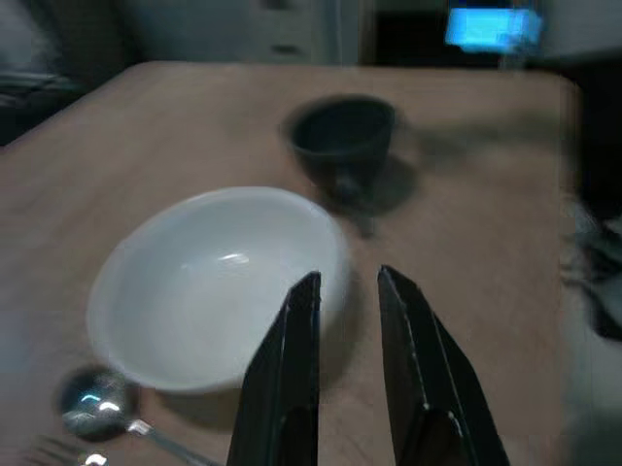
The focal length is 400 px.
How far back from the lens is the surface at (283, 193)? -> 11.8 in.
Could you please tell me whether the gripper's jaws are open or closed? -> Slightly open
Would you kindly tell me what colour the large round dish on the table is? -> White
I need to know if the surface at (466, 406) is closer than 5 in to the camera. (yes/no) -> Yes.
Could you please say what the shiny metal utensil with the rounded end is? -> A spoon
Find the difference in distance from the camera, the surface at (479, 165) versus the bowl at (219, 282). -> 3.5 in.
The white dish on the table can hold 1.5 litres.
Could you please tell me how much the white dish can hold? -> 1.5 litres
